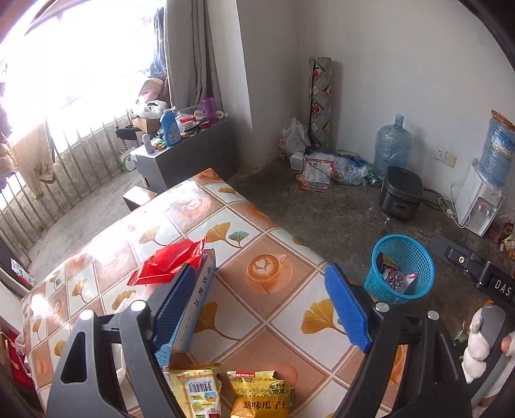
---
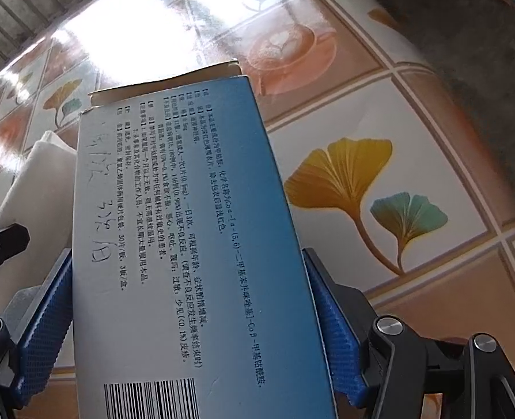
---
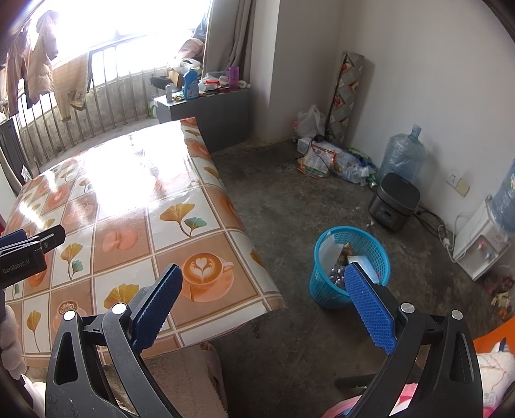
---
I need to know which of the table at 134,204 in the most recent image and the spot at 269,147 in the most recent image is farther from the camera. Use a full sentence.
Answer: Given the table at 134,204 in the most recent image and the spot at 269,147 in the most recent image, the farther one from the lens is the spot at 269,147 in the most recent image.
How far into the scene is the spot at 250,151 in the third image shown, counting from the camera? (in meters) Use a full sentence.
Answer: The distance between the lens and the spot at 250,151 in the third image shown is 1.346 m.
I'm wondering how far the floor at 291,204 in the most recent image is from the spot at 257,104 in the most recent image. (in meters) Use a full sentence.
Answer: In the real scene, the spot at 257,104 in the most recent image and the floor at 291,204 in the most recent image are separated by 0.809 m, point to point.
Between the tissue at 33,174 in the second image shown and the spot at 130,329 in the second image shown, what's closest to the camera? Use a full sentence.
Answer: Between the tissue at 33,174 in the second image shown and the spot at 130,329 in the second image shown, the one closer to the camera is the spot at 130,329 in the second image shown.
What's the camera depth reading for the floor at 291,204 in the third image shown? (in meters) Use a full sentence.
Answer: The z-distance from the camera to the floor at 291,204 in the third image shown is 0.988 m.
